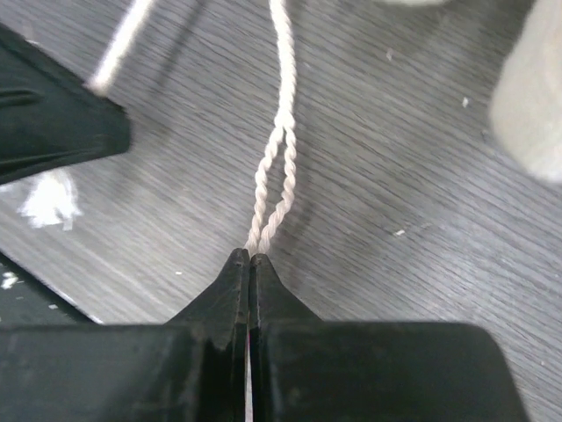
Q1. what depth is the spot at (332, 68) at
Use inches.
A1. 6.2 inches

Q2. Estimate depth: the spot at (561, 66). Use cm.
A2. 5.3 centimetres

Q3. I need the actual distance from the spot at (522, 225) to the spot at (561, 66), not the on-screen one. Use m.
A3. 0.115 metres

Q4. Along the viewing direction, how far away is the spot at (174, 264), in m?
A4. 0.175 metres

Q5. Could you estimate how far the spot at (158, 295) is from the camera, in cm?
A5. 17.8 centimetres

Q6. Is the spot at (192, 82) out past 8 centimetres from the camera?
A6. Yep

